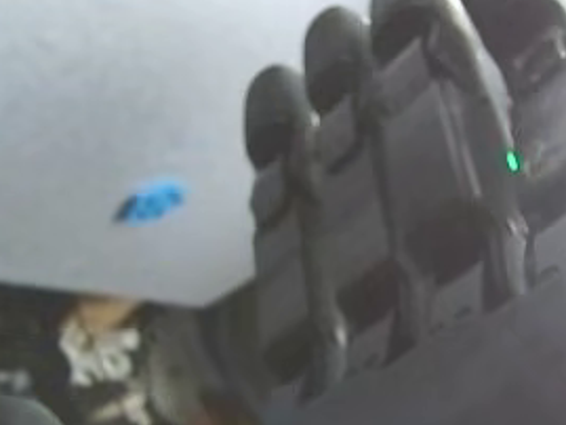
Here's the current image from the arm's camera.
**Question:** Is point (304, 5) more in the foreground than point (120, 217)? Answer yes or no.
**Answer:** Yes

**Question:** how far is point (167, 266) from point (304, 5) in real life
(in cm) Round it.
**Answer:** 38 cm

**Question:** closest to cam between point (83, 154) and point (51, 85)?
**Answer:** Point (51, 85)

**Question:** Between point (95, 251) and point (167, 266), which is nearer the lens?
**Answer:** Point (95, 251)

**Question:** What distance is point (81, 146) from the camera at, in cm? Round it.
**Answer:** 46 cm

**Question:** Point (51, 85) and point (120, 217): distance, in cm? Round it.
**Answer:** 20 cm

